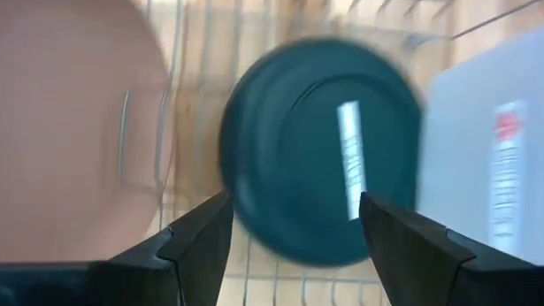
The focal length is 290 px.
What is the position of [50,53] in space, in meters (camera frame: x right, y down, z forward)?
(-0.210, -0.094, 0.268)

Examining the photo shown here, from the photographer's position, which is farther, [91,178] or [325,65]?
[91,178]

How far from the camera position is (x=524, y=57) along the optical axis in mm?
168

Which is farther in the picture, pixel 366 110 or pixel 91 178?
pixel 91 178

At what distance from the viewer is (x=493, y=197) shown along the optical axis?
0.561 feet

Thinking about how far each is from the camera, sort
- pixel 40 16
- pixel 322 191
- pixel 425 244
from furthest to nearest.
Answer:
pixel 40 16
pixel 322 191
pixel 425 244

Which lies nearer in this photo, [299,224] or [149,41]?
[299,224]

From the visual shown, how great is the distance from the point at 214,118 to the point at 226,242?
0.671ft

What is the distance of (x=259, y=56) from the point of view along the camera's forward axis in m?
0.28

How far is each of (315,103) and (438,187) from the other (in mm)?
111

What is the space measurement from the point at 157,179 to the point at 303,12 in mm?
221

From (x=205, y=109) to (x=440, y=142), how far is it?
207 mm

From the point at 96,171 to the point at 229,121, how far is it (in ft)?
0.50

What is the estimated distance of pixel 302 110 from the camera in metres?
0.21

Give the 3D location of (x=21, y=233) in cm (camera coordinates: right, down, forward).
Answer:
(-23.4, 7.5, 26.4)

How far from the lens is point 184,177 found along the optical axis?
28.0cm

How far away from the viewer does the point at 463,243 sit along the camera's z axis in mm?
66

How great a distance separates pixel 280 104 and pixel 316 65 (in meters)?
0.04

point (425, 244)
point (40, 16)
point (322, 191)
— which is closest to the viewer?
point (425, 244)

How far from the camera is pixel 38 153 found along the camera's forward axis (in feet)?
0.88

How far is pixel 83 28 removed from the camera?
0.893ft

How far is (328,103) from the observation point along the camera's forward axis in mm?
216

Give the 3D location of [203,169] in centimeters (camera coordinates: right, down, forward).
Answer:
(-6.8, 1.6, 28.1)
